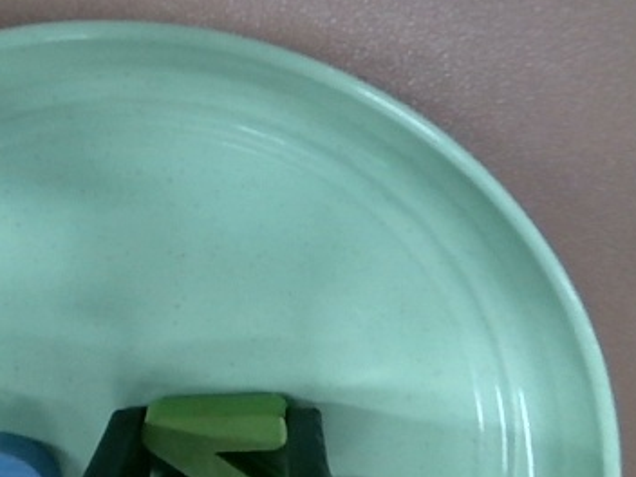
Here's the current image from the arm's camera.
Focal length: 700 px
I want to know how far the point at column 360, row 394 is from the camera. approximately 16.3 centimeters
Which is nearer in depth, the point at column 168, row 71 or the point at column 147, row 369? the point at column 168, row 71
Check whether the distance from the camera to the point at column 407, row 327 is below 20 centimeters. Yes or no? yes
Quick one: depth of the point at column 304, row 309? approximately 15.7 centimeters
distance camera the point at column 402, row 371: approximately 16.2 centimeters
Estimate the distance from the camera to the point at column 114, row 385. approximately 15.6 centimeters
